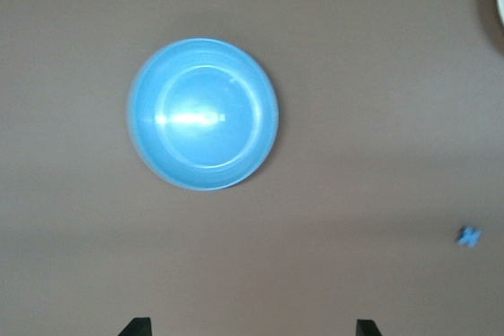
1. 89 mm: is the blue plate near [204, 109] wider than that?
Yes
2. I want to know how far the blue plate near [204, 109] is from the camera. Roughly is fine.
19 in
